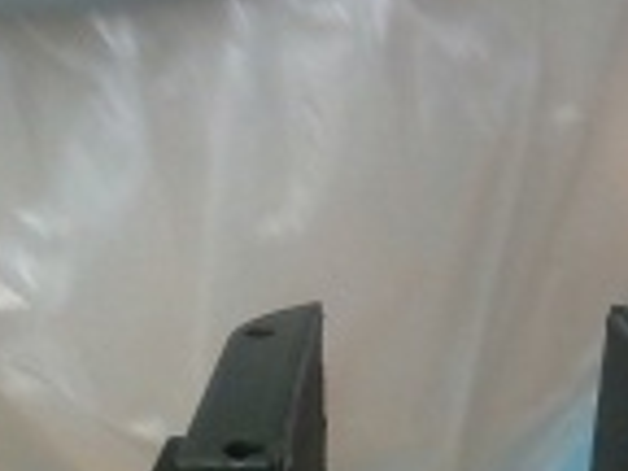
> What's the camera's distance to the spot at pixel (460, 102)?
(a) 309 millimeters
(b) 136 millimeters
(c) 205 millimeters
(b) 136 millimeters
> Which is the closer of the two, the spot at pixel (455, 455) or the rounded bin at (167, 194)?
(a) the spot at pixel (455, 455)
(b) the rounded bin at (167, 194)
(b) the rounded bin at (167, 194)
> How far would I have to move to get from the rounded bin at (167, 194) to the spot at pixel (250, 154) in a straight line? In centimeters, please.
1.3 centimeters
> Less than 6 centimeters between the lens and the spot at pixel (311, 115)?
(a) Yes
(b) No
(b) No
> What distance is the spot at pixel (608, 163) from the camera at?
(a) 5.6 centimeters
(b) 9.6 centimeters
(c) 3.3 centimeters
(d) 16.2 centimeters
(d) 16.2 centimeters
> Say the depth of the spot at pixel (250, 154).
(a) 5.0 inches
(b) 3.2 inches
(a) 5.0 inches
